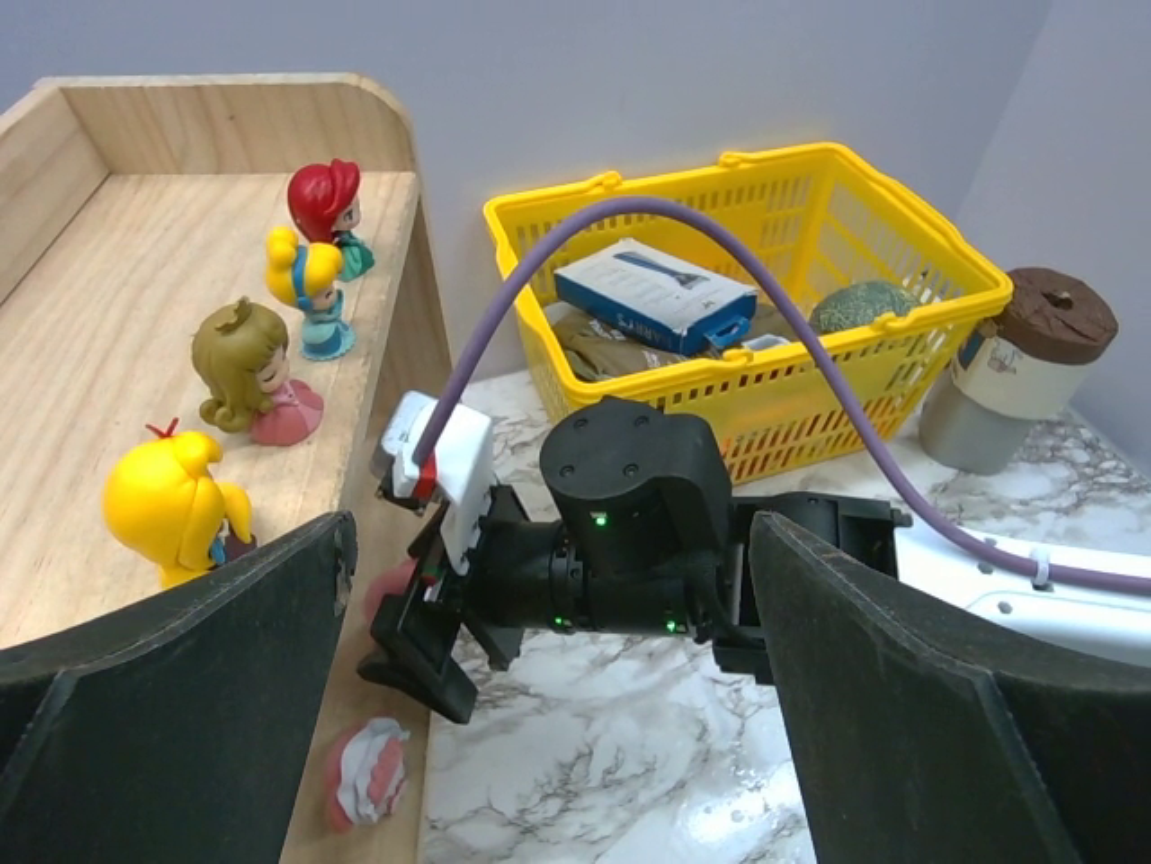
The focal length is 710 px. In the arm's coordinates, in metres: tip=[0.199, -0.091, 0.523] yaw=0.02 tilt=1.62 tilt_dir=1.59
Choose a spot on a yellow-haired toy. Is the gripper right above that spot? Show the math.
Yellow-haired toy: at (186, 521)
Spot straight below the gripper: (558, 700)
Offset right in the picture ≈ -0.109 m
Offset up in the picture ≈ 0.035 m
Picture right, in the arm's axes = (cos(yaw), sin(yaw)) = (cos(0.02), sin(0.02)) = (1.000, 0.020)
Picture up, in the arm's axes = (-sin(yaw), cos(yaw)) = (-0.020, 1.000)
Move = offset right × picture right + offset up × picture up = -0.109 × (1.000, 0.020) + 0.035 × (-0.020, 1.000) = (-0.110, 0.033) m
Target = tip + move = (0.199, -0.091) + (-0.110, 0.033) = (0.089, -0.058) m
Distance to move = √((-0.110)² + 0.033²) = 0.115 m
Lined up (within 0.02 m)? 0.115 ≥ 0.02, so no
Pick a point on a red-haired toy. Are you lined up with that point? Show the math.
Red-haired toy: at (321, 189)
Spot straight below the gripper: (558, 700)
Offset right in the picture ≈ -0.113 m
Offset up in the picture ≈ 0.216 m
Picture right, in the arm's axes = (cos(yaw), sin(yaw)) = (cos(0.02), sin(0.02)) = (1.000, 0.020)
Picture up, in the arm's axes = (-sin(yaw), cos(yaw)) = (-0.020, 1.000)
Move = offset right × picture right + offset up × picture up = -0.113 × (1.000, 0.020) + 0.216 × (-0.020, 1.000) = (-0.117, 0.214) m
Target = tip + move = (0.199, -0.091) + (-0.117, 0.214) = (0.082, 0.123) m
Distance to move = √((-0.117)² + 0.214²) = 0.244 m
Lined up (within 0.02 m)? 0.244 ≥ 0.02, so no
